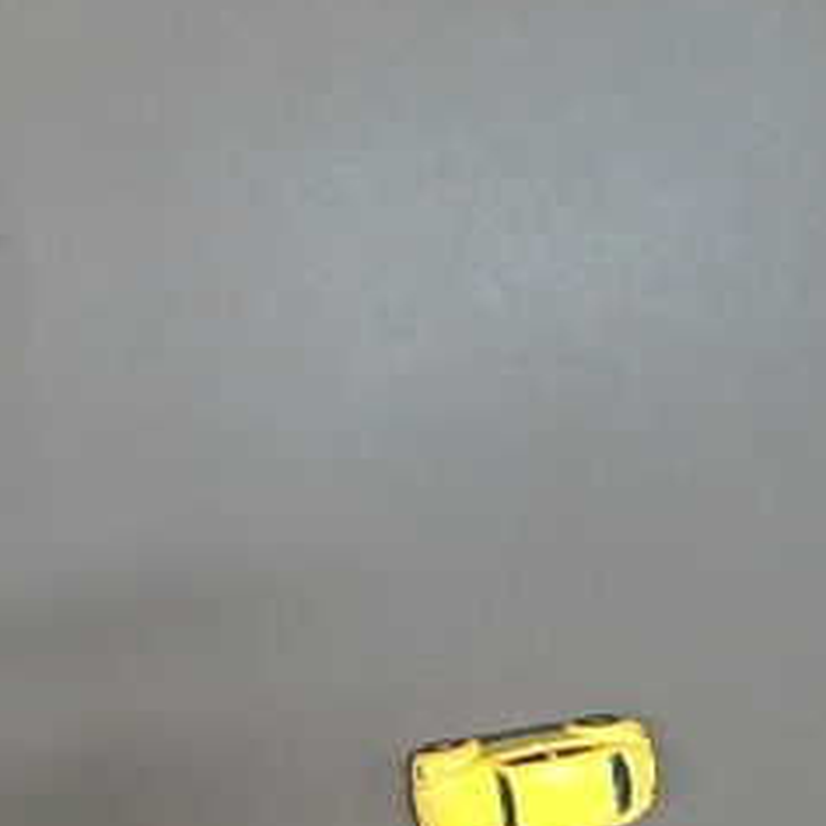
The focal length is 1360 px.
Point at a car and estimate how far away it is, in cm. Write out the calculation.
Pixel: (547, 778)
Endpoints: (413, 805), (651, 764)
Span in the image = √((651 - 413)² + (805 - 764)²) = 242 px
Real span ≈ 10.3 cm
Depth = focal length · real span / span in the image = 1360 · 10.3 / 242 = 57.9 cm
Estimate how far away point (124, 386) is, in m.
0.596
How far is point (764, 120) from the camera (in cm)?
57.8
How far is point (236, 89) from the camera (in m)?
0.583
